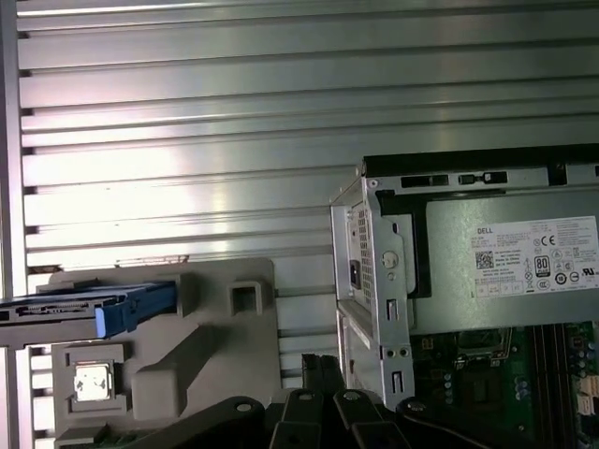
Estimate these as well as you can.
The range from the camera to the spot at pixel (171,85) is 0.375 meters.
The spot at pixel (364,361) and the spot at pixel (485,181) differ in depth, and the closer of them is the spot at pixel (485,181).
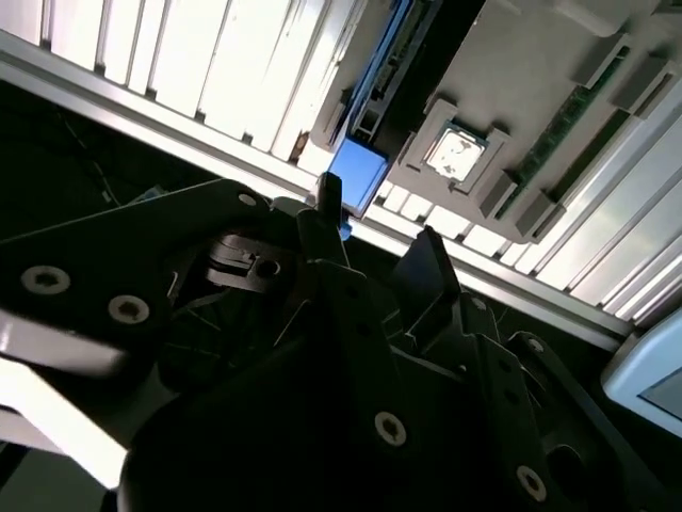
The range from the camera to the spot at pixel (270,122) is 0.329 meters.
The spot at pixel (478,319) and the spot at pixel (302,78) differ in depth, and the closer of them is the spot at pixel (478,319).
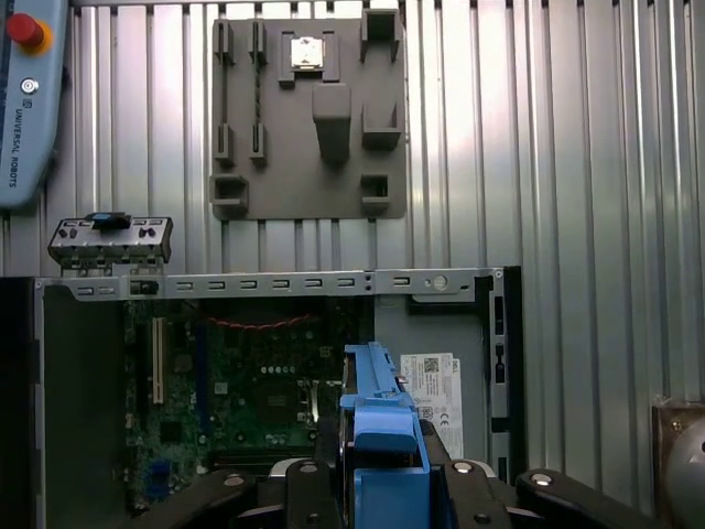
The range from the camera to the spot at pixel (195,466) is 0.446 meters.
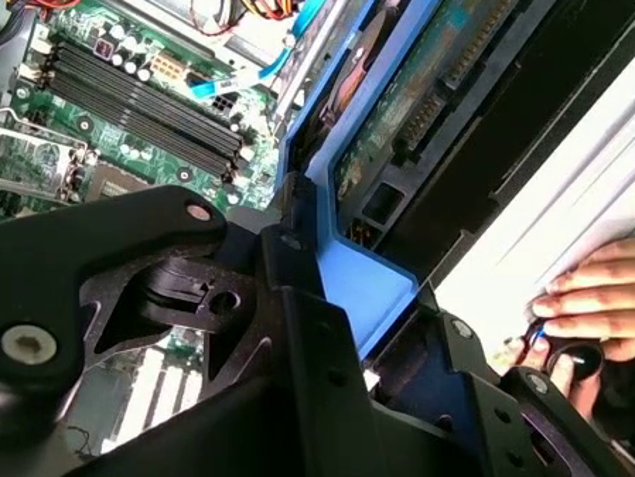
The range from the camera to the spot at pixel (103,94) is 0.370 meters.
